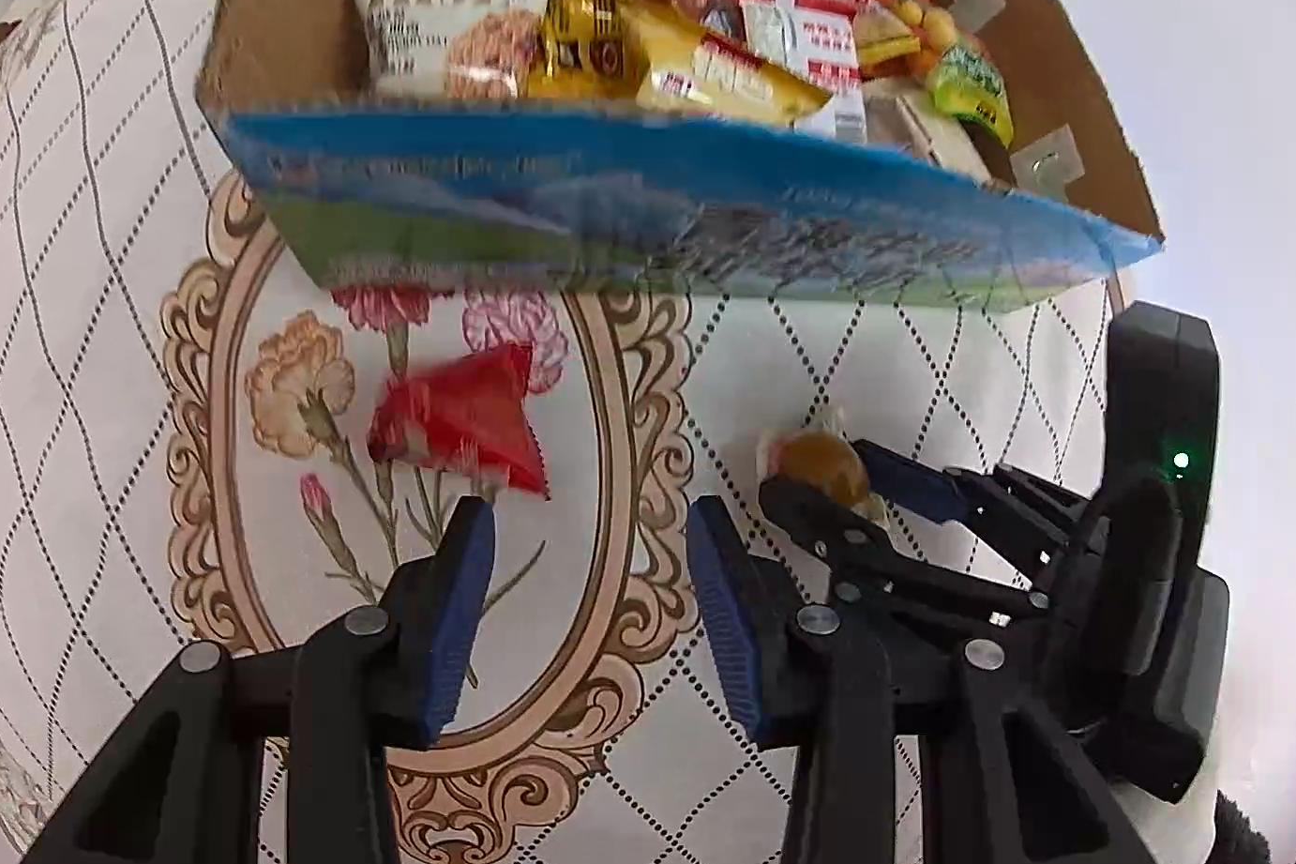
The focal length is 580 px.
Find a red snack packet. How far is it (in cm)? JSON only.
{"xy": [461, 422], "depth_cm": 19.0}
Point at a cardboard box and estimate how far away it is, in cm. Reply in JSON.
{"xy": [677, 211], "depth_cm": 13.7}
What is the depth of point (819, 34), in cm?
20.8
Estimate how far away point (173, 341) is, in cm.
18.5
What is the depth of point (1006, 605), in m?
0.12
